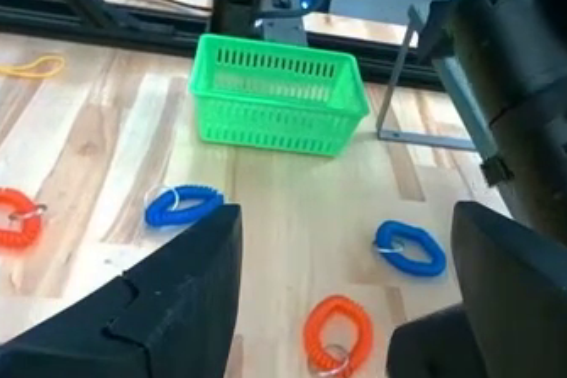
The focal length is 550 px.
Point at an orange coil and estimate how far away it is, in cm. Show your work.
Pixel: (337, 304)
Edges: (311, 311), (362, 361)
Span in the image = √((362 − 311)² + (361 − 311)²) = 71 px
Physical span ≈ 4.3 cm
Distance = focal length × physical span ÷ span in the image = 550 × 4.3 ÷ 71 = 33.3 cm
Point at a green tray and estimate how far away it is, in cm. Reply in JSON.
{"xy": [266, 102], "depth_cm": 45.8}
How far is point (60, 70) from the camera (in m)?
0.54
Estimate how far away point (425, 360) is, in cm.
14.6
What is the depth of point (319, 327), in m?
0.34
